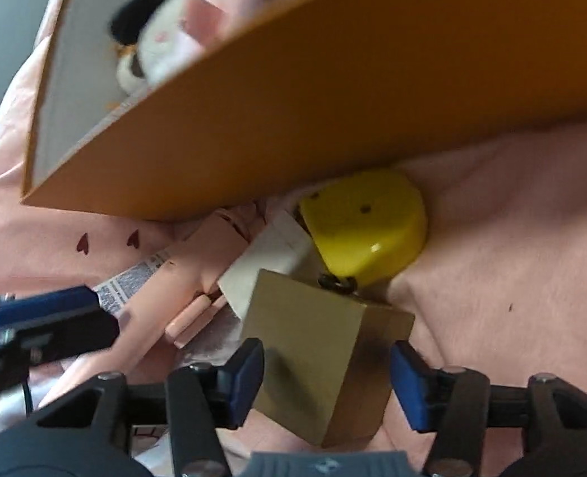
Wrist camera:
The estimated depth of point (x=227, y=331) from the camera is 0.218 meters.
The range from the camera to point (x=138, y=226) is 0.274 meters.
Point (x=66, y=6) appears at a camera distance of 0.234 meters.
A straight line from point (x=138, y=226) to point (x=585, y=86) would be 0.265 meters long.
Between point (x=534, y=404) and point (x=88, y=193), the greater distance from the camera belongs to point (x=88, y=193).
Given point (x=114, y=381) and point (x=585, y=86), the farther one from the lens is point (x=585, y=86).
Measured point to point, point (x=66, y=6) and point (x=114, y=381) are 0.276 meters apart.
